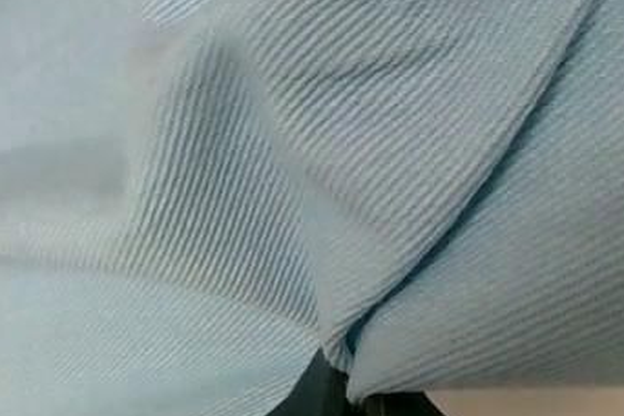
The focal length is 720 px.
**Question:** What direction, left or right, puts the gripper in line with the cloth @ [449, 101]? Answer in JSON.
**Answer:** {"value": "right"}

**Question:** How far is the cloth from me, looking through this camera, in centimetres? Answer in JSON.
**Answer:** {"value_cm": 11.1}

